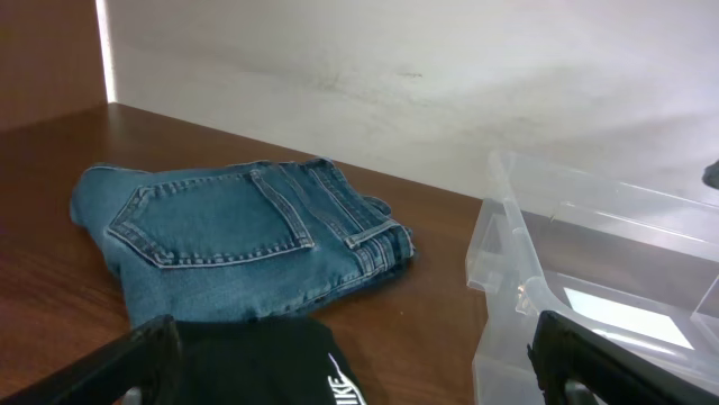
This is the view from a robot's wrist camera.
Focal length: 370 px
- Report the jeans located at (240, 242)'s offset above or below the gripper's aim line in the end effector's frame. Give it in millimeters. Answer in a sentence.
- The up/down offset of the jeans located at (240, 242) from the tool axis, in gripper coordinates, is 94 millimeters down.
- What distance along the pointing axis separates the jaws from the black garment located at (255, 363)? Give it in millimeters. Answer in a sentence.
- The along-axis distance from the fingertips to the black garment located at (255, 363) works out to 99 millimeters.
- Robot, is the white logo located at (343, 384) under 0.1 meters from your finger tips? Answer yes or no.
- no
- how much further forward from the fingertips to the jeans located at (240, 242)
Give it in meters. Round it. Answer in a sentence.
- Counting only the direction the gripper points, the jeans located at (240, 242) is ahead of the jaw tips by 0.19 meters.
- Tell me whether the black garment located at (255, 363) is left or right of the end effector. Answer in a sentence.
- Relative to my fingers, the black garment located at (255, 363) is on my left.
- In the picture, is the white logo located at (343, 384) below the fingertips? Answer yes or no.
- Yes.
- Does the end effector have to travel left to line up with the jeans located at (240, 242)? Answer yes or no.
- yes
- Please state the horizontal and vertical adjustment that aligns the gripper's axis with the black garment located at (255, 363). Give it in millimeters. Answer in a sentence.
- The in-plane displacement from the gripper axis to the black garment located at (255, 363) amounts to 69 millimeters to the left and 129 millimeters down.
